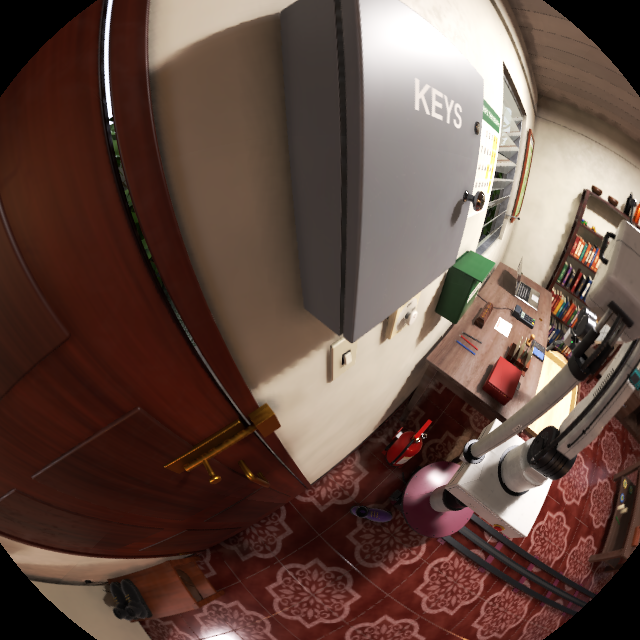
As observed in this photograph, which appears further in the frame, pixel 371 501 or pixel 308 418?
pixel 371 501

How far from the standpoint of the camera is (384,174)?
15.5cm

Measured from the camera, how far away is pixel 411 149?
156 mm

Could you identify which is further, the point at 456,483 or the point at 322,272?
the point at 456,483

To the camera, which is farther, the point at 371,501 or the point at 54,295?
the point at 371,501

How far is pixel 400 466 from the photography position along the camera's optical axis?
1.295 meters

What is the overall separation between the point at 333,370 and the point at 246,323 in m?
0.248

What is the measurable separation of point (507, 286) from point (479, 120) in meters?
1.781

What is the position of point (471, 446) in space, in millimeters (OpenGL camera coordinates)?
(491, -410, -573)

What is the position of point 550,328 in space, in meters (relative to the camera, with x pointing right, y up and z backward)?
(2.584, -0.095, -1.729)

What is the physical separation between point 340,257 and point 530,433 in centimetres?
130.2

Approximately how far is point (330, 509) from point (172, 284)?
154.7cm

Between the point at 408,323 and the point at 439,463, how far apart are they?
109.9 cm

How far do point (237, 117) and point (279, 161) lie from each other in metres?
0.060

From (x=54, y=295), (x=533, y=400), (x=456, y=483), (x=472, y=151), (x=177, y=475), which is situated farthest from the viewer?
(x=456, y=483)

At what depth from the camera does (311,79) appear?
0.372 ft

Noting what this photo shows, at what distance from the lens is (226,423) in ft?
1.107

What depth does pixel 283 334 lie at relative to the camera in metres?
0.319

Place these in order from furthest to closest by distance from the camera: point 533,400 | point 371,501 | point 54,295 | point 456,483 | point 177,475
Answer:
point 371,501
point 456,483
point 533,400
point 177,475
point 54,295

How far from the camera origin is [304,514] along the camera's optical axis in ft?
3.621

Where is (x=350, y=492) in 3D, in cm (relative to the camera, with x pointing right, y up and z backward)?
(19.3, -109.3, -120.3)

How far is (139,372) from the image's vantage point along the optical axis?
193 millimetres

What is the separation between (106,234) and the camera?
11.7 centimetres
